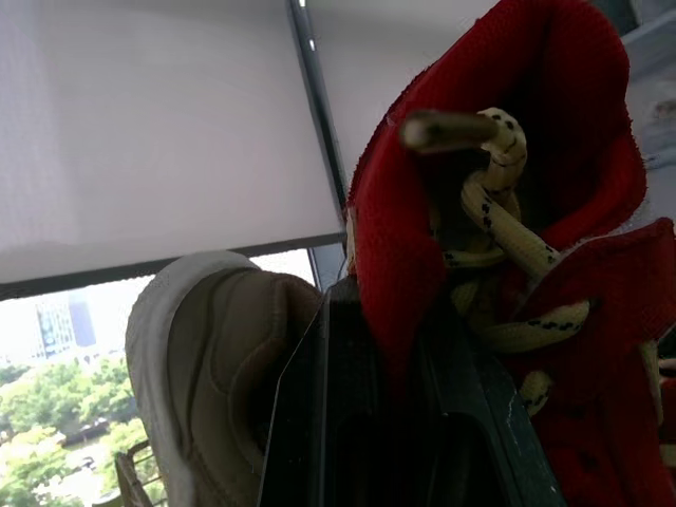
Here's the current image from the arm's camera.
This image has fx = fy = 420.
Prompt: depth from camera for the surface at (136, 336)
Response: 7.9 inches.

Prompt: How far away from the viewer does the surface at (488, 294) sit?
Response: 3.1 inches.

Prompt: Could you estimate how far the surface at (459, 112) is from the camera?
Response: 2.7 inches.

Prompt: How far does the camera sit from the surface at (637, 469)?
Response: 3.4 inches.

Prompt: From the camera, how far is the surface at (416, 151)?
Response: 2.6 inches.

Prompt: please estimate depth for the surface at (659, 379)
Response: 3.4 inches.

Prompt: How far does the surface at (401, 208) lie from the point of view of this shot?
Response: 2.6 inches.

